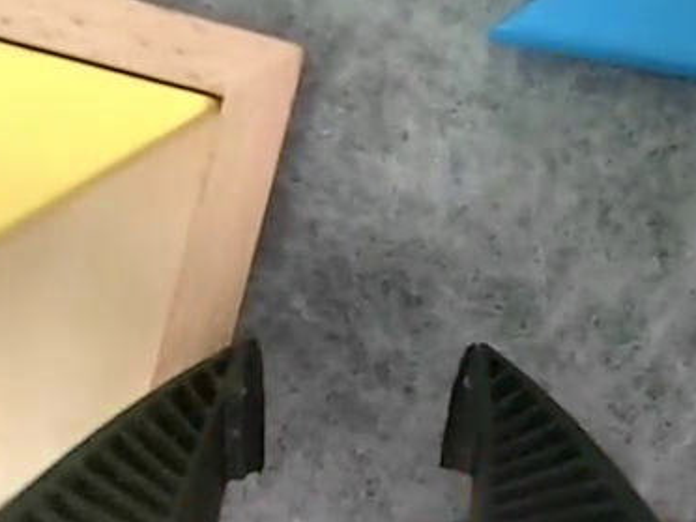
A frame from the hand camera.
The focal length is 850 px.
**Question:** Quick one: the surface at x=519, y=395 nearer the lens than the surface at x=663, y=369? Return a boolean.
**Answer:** True

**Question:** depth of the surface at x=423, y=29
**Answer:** 13.6 centimeters

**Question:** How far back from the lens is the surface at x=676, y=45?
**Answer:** 13.3 centimeters

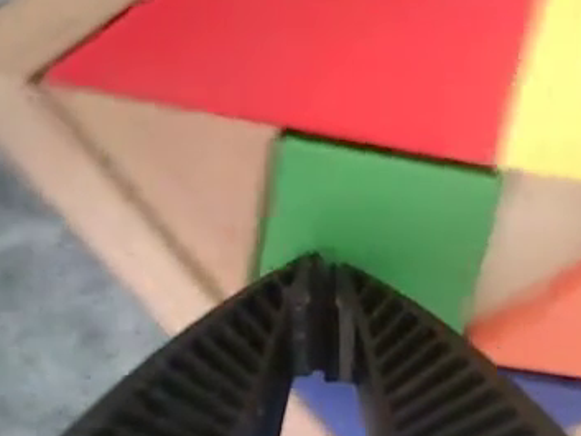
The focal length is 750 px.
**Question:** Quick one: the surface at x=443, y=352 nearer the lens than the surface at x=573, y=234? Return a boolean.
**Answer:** True

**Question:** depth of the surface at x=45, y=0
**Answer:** 11.8 centimeters

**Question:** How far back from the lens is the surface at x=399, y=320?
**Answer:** 11.0 centimeters

